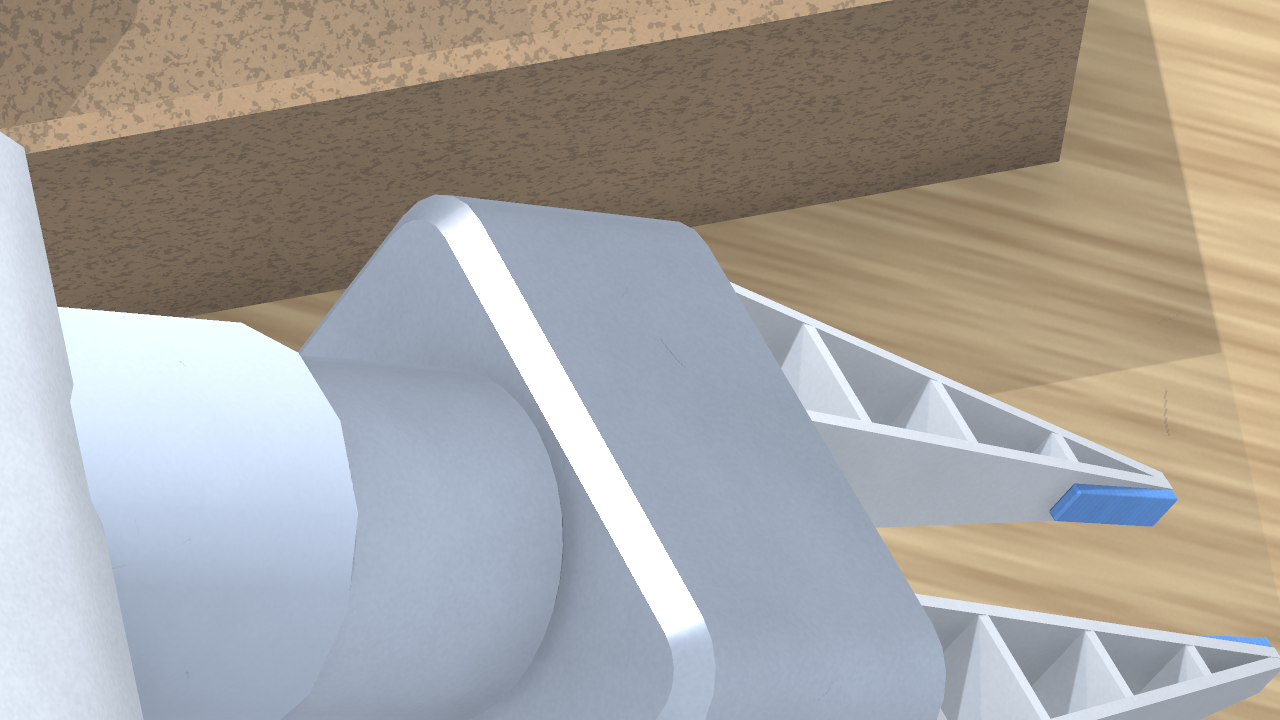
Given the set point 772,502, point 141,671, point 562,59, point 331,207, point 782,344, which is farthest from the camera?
point 331,207

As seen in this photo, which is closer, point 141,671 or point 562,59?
point 141,671

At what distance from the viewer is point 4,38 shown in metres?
1.012

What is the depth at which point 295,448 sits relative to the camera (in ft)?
2.060

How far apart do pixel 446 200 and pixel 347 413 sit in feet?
0.197

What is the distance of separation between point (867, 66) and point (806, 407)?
0.572 ft

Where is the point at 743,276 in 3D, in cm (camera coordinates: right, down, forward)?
(2.2, -1.8, 99.6)

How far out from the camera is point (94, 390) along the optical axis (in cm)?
60.9

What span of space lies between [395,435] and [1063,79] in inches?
13.02

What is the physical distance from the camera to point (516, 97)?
0.900 metres

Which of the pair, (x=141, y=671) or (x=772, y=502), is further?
(x=772, y=502)

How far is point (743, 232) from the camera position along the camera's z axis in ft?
3.277

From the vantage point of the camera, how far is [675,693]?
2.131 feet

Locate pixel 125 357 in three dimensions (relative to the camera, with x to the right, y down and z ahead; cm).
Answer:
(-6.8, 0.0, 61.9)

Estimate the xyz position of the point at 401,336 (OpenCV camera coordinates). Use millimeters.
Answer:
(-35, -3, 695)

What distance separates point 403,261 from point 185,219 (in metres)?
0.246

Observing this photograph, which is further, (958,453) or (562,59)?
(562,59)

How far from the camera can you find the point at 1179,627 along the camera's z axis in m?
0.973

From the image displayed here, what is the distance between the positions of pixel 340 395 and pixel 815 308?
35.6 cm

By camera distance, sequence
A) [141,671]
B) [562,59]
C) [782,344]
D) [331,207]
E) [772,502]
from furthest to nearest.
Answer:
[331,207]
[562,59]
[782,344]
[772,502]
[141,671]

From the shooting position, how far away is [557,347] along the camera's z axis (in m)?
0.678

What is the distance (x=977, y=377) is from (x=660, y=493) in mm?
329

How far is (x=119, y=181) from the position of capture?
0.906 metres
